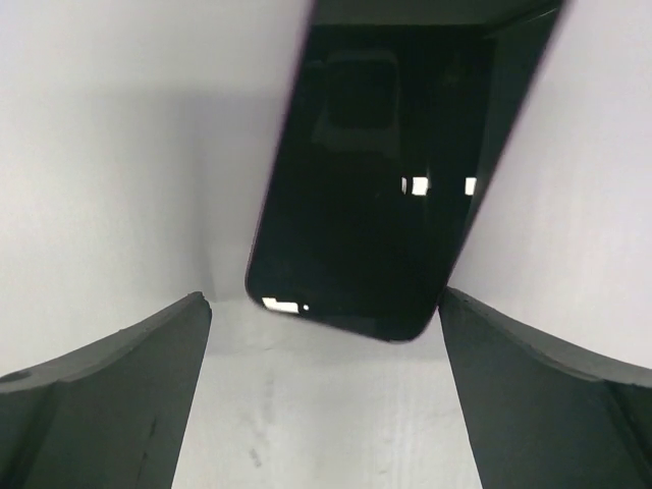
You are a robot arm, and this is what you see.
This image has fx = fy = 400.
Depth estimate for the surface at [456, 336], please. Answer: Maybe 13.0 cm.
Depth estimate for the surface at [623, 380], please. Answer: Maybe 6.4 cm.
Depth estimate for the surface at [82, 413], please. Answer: Maybe 7.3 cm.
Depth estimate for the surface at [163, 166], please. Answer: Maybe 14.0 cm.
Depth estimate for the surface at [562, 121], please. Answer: Maybe 13.2 cm.
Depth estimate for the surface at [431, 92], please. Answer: Maybe 12.8 cm.
